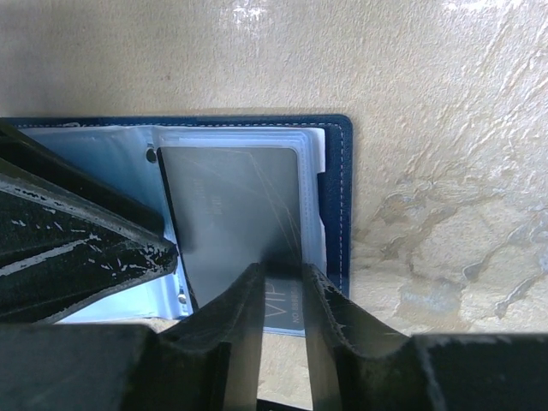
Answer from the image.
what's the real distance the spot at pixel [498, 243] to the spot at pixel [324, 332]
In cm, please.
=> 9.2 centimetres
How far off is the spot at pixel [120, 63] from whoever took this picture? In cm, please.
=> 14.6 centimetres
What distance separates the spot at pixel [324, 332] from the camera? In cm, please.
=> 7.9 centimetres
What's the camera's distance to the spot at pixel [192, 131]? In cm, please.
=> 14.8 centimetres
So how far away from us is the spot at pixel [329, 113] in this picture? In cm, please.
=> 13.2 centimetres
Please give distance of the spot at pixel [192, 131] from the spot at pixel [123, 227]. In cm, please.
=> 4.5 centimetres
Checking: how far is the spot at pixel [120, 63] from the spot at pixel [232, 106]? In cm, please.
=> 4.8 centimetres
